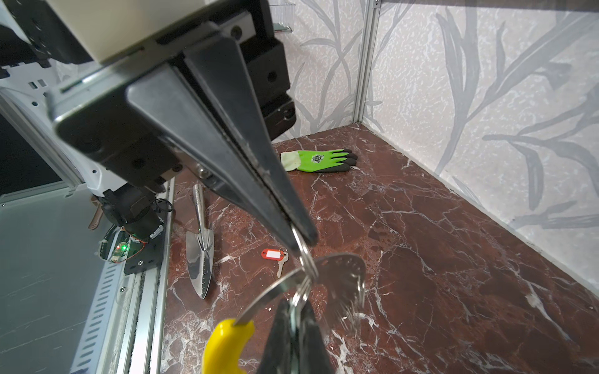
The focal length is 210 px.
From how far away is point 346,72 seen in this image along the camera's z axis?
78.1 centimetres

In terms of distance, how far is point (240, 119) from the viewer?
75mm

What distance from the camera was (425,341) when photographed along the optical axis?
1.066ft

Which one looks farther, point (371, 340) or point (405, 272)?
point (405, 272)

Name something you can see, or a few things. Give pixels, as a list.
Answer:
- small steel split ring [304,259]
- keyring [273,254]

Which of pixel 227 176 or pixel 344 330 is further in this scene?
pixel 344 330

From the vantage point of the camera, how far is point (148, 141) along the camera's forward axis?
0.100 meters

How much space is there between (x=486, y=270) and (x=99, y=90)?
1.875 ft

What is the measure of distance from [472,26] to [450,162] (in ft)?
0.972

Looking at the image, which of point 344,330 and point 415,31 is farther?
point 415,31

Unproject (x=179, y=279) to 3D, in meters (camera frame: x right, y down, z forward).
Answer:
(-0.225, 0.170, 0.423)

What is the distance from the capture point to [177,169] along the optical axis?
12.7 centimetres

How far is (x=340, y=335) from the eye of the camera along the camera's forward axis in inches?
13.22

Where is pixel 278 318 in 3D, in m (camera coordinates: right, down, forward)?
(-0.005, 0.045, 0.077)

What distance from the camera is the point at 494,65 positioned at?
443mm

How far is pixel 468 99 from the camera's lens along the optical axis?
1.653 ft

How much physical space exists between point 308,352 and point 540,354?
46.9 cm

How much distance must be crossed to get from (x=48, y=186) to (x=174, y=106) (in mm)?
920
